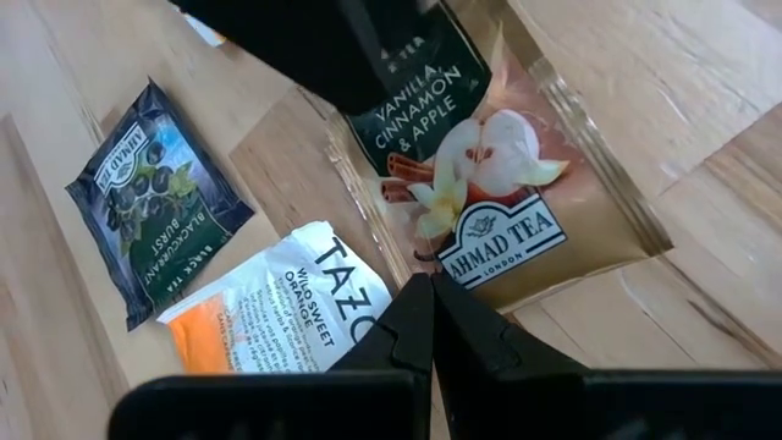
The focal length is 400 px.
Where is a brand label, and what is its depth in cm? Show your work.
Pixel: (483, 249)
Edge pixels: (442, 263), (548, 207)
Apparent span = √((548 - 442)² + (263 - 207)²) = 120 px
Real span ≈ 3.1 cm
Distance = focal length × real span / apparent span = 400 × 3.1 / 120 = 10.3 cm
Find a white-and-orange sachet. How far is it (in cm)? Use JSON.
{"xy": [287, 311], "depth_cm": 12.1}
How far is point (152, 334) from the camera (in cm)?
14.7
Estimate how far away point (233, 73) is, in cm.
14.5
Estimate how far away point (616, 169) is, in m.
0.099
